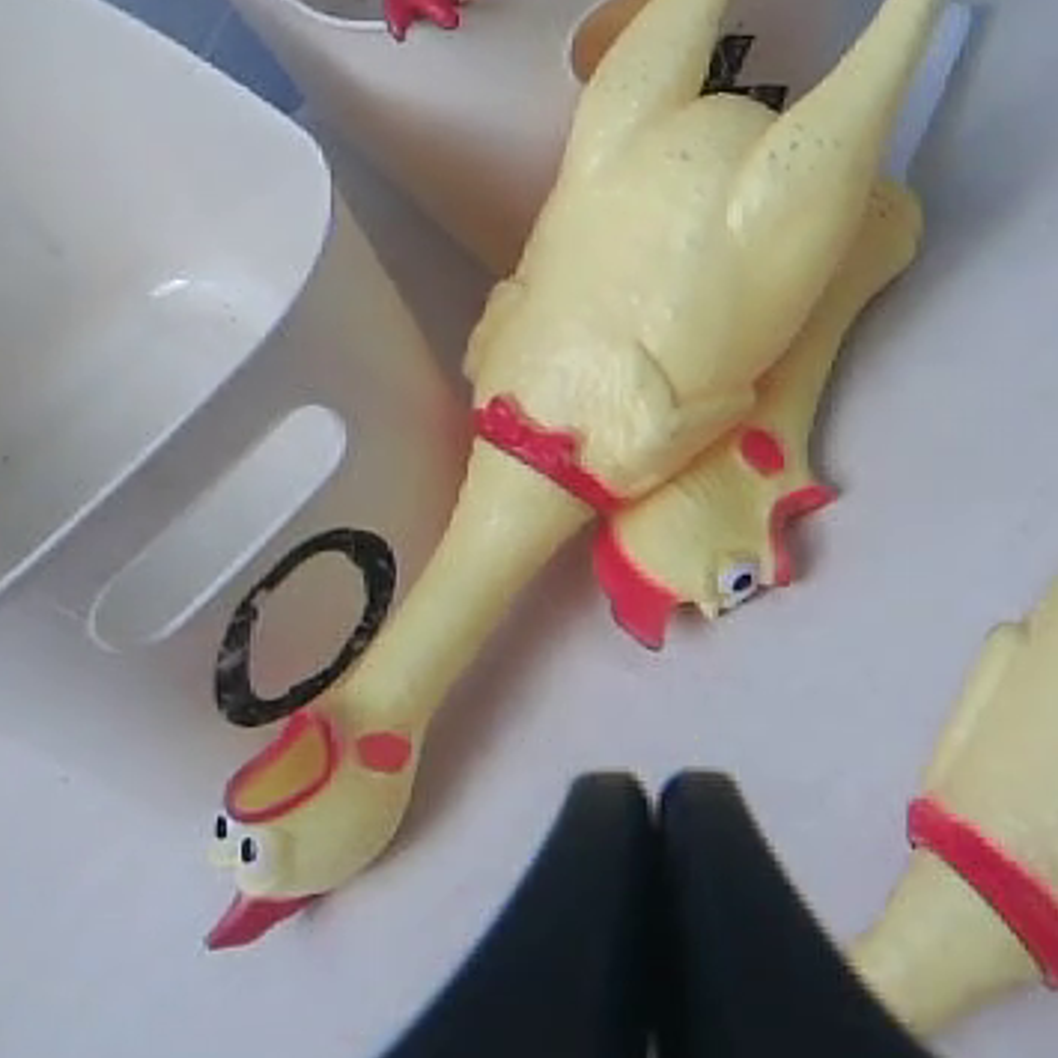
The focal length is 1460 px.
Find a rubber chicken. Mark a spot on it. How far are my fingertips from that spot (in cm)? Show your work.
Where the fingertips would meet: at (662, 874), depth ≈ 12.0 cm
Rubber chicken: at (701, 216), depth ≈ 39.6 cm
Forward = object depth - fingertip depth = 39.6 - 12.0 = 27.6 cm
Right of the fingertips ≈ 1.4 cm
Down from the fingertips ≈ -10.4 cm
Straight-line distance = √(forward² + right² + down²) = √(27.6² + 1.4² + (-10.4)²) = 29.5 cm
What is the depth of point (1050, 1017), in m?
0.355
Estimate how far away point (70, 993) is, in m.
0.439
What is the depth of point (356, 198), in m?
0.594
